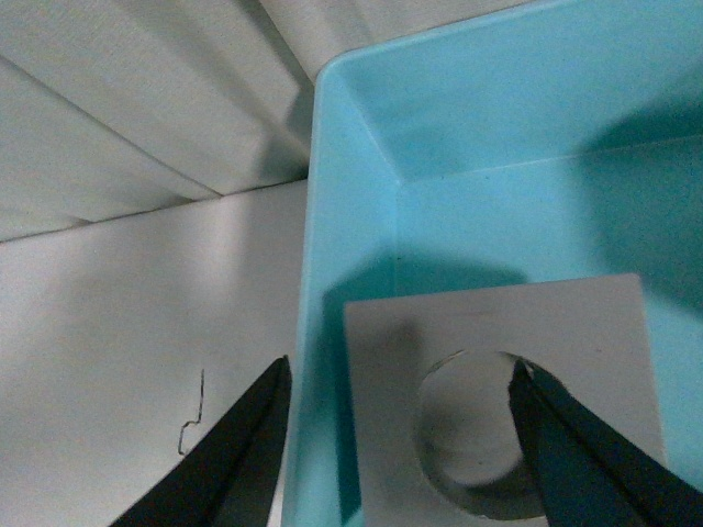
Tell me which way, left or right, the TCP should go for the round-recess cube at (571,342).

right

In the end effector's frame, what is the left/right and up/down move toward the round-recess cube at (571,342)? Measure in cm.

right 6.2 / down 2.1

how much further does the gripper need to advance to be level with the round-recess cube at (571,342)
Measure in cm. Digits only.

3.2

